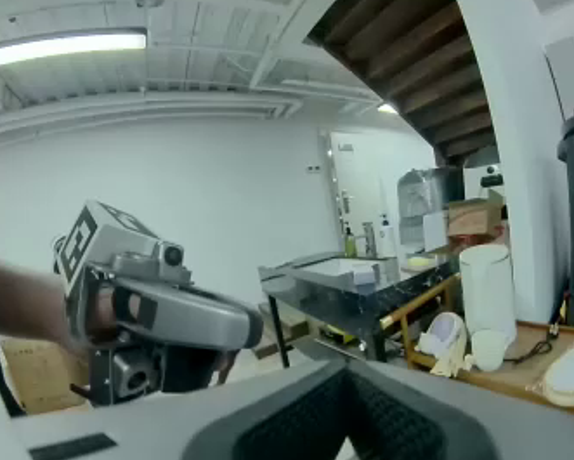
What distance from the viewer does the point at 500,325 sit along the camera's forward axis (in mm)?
505

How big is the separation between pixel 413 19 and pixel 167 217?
3.083 meters

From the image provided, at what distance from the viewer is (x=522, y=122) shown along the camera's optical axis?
744 millimetres

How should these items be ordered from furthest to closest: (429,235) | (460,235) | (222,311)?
(429,235), (460,235), (222,311)

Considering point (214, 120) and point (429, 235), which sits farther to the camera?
point (214, 120)

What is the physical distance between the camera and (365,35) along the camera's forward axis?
1.907 metres

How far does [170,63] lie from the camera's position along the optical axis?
8.192ft

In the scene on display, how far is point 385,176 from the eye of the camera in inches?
154.65

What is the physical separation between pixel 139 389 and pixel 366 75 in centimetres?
279.2

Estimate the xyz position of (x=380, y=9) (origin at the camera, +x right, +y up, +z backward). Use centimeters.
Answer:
(64.1, 178.5, -165.5)

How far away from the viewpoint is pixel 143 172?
2911 millimetres

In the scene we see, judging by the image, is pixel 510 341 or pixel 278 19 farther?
pixel 278 19

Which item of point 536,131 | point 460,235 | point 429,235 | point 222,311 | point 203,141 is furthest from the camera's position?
point 203,141

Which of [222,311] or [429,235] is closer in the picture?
[222,311]

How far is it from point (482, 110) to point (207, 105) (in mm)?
2930

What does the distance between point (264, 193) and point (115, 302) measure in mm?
3234

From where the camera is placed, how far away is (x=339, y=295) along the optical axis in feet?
2.589

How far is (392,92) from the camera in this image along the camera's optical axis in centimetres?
233.4

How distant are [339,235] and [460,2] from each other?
3.071 m

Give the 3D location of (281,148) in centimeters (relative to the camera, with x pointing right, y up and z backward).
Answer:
(-9.2, 108.6, -348.8)

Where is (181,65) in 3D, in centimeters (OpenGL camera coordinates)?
(-118.7, 171.3, -256.2)

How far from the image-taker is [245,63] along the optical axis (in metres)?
2.627

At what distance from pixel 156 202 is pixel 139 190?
239 millimetres
